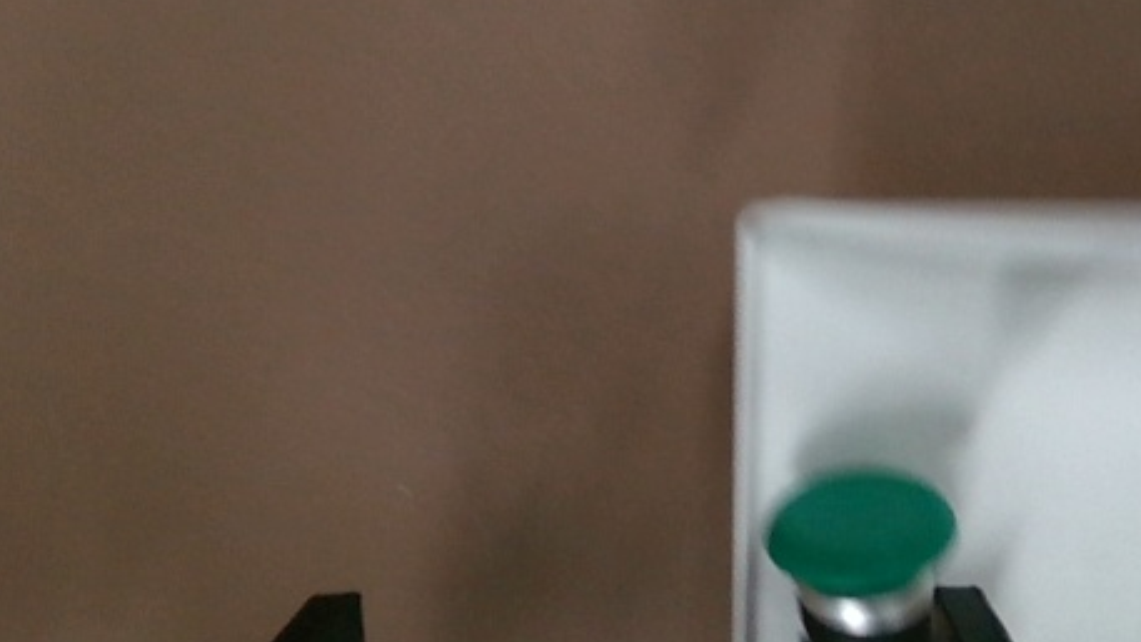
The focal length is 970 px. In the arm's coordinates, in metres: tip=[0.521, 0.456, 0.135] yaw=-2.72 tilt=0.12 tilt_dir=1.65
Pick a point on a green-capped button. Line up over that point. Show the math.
Green-capped button: at (860, 530)
Going straight down, the gripper lands at: (691, 350)
Error right in the image ≈ 0.042 m
Error up in the image ≈ -0.014 m
Image right, in the arm's axes = (cos(yaw), sin(yaw)) = (cos(-2.72), sin(-2.72)) = (-0.912, -0.409)
Image up, in the arm's axes = (-sin(yaw), cos(yaw)) = (0.409, -0.912)
Move = error right · image right + error up · image up = 0.042 · (-0.912, -0.409) + (-0.014) · (0.409, -0.912) = (-0.044, -0.004) m
New position = tip + move = (0.521, 0.456) + (-0.044, -0.004) = (0.477, 0.452) m
Distance to move = √((-0.044)² + (-0.004)²) = 0.044 m
Lined up to begin with (within 0.02 m)? 0.044 ≥ 0.02, so no
